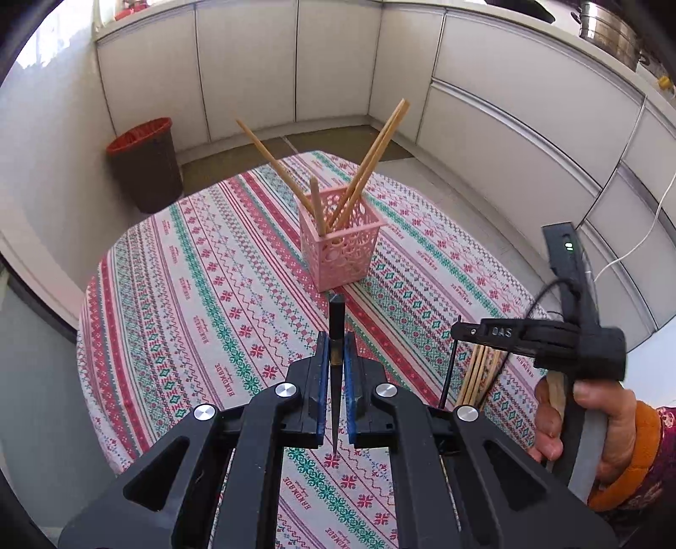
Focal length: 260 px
Need to know if the spot at (359, 388) is further from the camera than the spot at (440, 300).
a) No
b) Yes
Answer: a)
So how far away from us is the spot at (493, 131) in this picture?
a) 134.5 cm
b) 15.1 cm
c) 64.8 cm
d) 31.2 cm
Answer: c)
Estimate depth: the spot at (470, 232).
a) 81.8 cm
b) 39.8 cm
Answer: a)
Is the spot at (321, 69) nearer than 40 cm to the camera or not?
a) No
b) Yes
Answer: a)
What is the distance between the camera and the spot at (152, 313)?
a) 28.5 cm
b) 55.1 cm
Answer: a)
the depth at the spot at (519, 155)?
a) 33.2 cm
b) 60.2 cm
Answer: b)
how far is it the spot at (359, 388) to the spot at (321, 69)
a) 124.8 cm
b) 233.9 cm
Answer: a)
